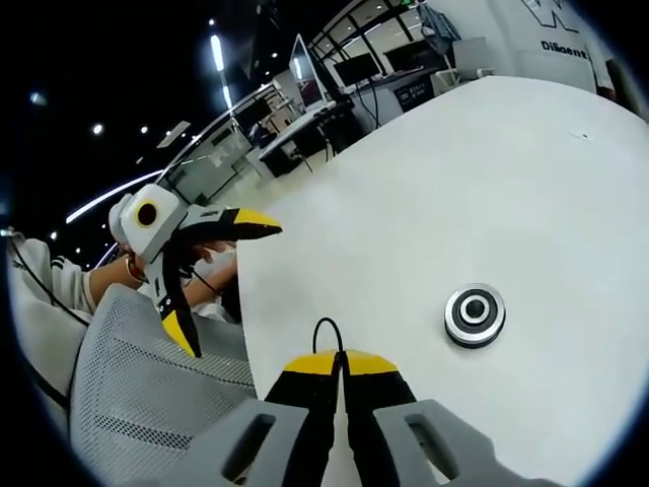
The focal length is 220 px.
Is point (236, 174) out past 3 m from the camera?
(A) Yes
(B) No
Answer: A
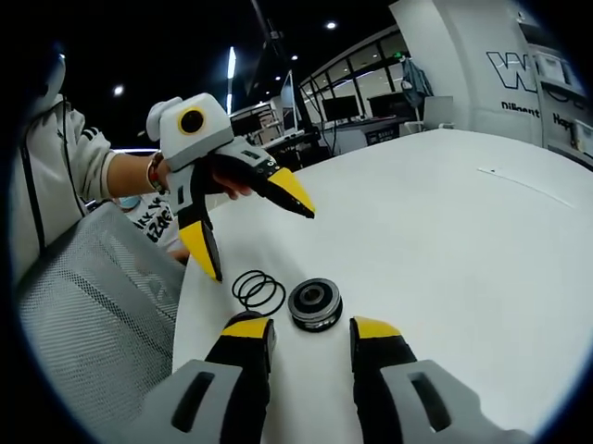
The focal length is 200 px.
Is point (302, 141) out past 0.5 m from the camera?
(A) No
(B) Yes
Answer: B
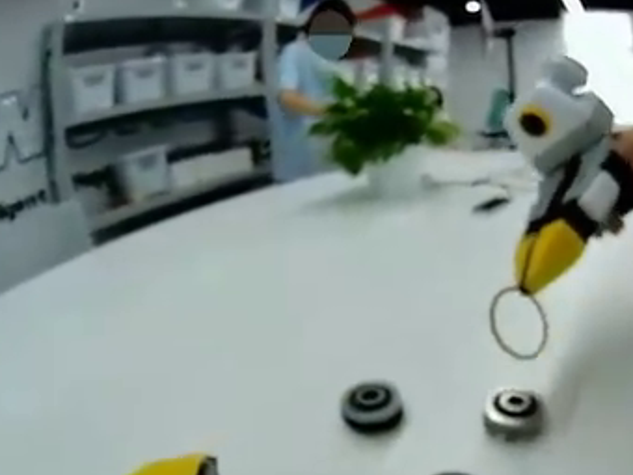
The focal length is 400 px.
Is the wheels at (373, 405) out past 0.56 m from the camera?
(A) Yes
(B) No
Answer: B
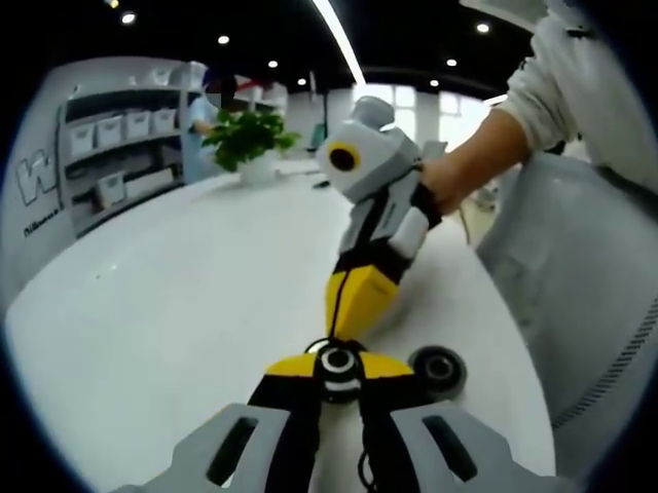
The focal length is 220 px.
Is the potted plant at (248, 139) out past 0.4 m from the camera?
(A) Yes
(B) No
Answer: A
